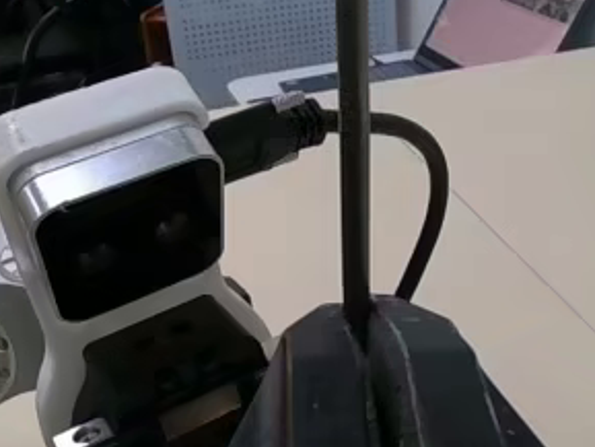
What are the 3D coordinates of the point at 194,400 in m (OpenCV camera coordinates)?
(-0.024, 0.043, 0.191)

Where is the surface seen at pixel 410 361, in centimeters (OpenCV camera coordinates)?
(1.1, 1.3, 7.6)

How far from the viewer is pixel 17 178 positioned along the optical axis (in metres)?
0.163

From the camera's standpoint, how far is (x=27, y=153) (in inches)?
6.44

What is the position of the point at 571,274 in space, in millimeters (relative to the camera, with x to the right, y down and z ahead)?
(169, 33, 498)

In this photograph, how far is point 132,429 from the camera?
7.33 inches

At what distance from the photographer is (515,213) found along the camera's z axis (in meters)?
0.571

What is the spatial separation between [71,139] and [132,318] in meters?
0.042

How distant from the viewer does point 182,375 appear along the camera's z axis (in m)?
0.191

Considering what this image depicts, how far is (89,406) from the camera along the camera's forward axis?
18.8 centimetres

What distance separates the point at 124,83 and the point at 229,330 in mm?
62

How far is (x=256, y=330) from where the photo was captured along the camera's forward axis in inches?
7.84

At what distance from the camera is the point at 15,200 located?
16.1 centimetres

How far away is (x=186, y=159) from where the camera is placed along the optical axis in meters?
0.168
